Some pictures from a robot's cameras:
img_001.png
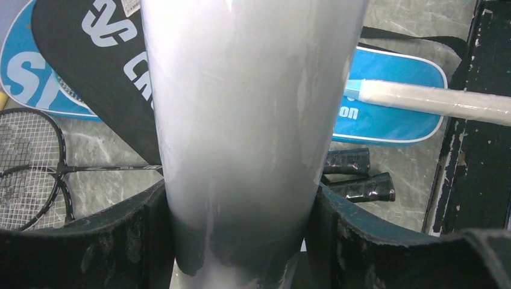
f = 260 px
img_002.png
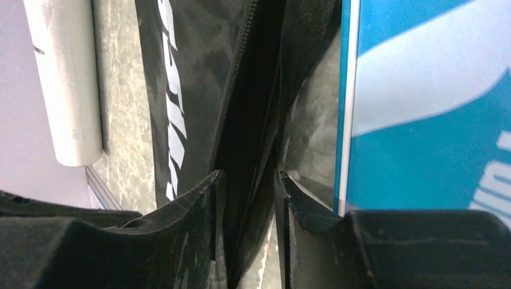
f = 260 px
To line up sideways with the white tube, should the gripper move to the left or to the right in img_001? right
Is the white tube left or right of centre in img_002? left
